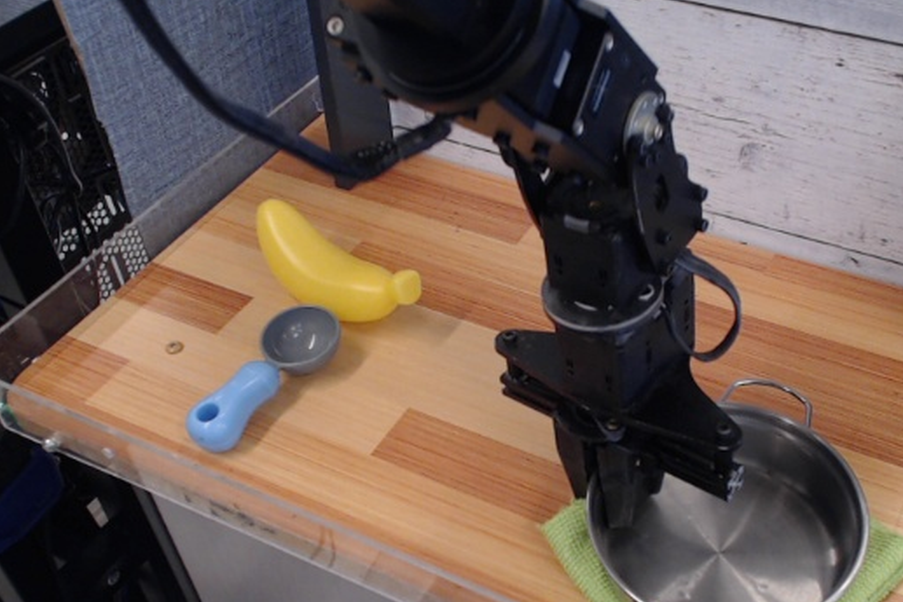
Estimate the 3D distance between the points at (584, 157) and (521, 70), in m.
0.05
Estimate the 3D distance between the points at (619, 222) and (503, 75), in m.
0.10
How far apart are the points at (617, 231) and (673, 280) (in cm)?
4.9
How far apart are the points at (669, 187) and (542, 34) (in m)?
0.10
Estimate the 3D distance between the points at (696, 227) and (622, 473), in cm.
9.5
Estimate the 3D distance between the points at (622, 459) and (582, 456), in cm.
2.5
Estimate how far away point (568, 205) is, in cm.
32.3
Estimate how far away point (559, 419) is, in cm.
38.9
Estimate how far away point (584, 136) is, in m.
0.27
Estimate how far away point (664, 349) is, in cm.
37.1
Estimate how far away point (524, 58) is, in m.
0.22
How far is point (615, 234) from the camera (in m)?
0.31
